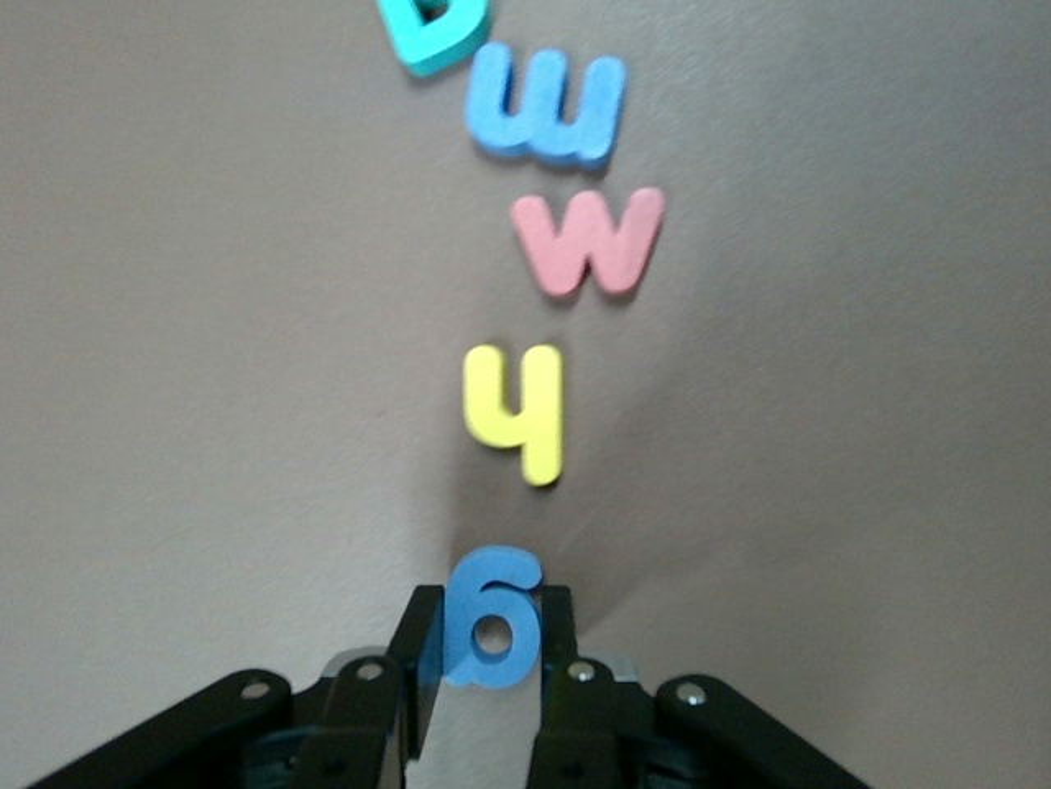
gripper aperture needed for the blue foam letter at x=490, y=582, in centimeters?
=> around 2.2cm
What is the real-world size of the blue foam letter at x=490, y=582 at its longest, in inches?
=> around 1.3in
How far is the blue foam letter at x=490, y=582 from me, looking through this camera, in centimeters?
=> around 15.1cm
